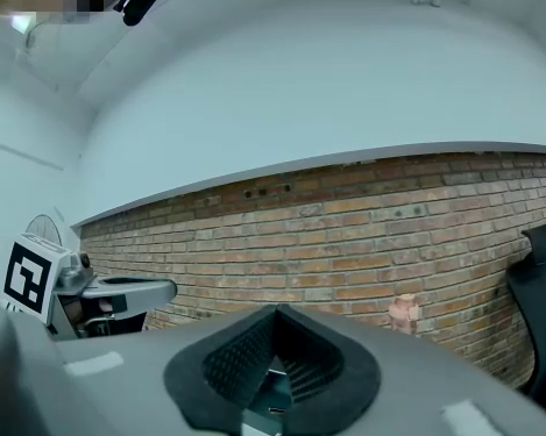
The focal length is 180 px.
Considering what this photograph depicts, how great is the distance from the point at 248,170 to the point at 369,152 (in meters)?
0.485

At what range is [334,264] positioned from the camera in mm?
673

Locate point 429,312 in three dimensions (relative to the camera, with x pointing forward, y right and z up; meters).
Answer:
(0.517, 0.626, -0.383)

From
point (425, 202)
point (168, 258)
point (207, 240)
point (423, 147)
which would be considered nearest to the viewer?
point (423, 147)

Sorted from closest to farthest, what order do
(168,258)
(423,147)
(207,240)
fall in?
(423,147)
(207,240)
(168,258)

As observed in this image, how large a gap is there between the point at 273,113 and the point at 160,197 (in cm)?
76.3

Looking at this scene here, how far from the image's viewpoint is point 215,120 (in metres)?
0.813

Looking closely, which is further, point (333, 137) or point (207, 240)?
point (207, 240)

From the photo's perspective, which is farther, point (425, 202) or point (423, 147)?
point (425, 202)

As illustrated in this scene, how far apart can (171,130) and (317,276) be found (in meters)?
1.126

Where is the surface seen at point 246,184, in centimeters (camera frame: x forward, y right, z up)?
(85.6, -13.3, 16.7)

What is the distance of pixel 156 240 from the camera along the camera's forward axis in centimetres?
100.4

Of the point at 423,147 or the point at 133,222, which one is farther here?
the point at 133,222

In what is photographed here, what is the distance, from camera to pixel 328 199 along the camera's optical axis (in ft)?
2.369

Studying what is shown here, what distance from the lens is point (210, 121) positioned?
0.825m

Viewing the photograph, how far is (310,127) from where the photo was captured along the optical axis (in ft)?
2.139

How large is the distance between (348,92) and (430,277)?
0.844 meters

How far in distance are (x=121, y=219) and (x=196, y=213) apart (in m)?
0.854

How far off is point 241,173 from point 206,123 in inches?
15.18

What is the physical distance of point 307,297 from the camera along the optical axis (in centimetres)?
68.3

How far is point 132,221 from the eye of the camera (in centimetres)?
112.7

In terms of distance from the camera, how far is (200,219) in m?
0.912

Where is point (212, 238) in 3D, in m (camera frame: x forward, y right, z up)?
(0.869, -0.309, -0.107)
